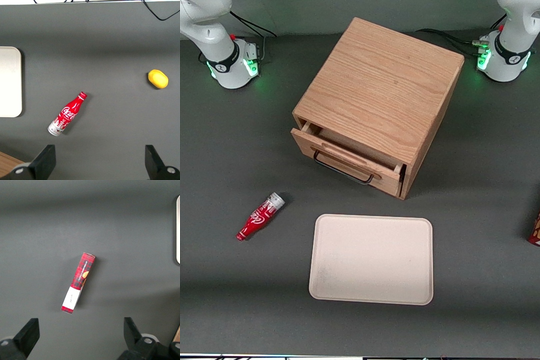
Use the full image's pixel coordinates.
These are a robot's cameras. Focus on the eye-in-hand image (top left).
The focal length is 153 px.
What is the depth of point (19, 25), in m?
0.58
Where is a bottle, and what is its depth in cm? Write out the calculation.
Position in the image: (66, 114)
Edges: (51, 134), (84, 93)
Size in the image = sqrt((84 - 51)^2 + (134 - 93)^2) = 53 px
Actual size ≈ 19.3 cm
Distance from the camera = focal length * actual size / size in the image = 153 * 19.3 / 53 = 55.7 cm
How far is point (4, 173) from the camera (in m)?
0.55
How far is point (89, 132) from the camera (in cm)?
61.2
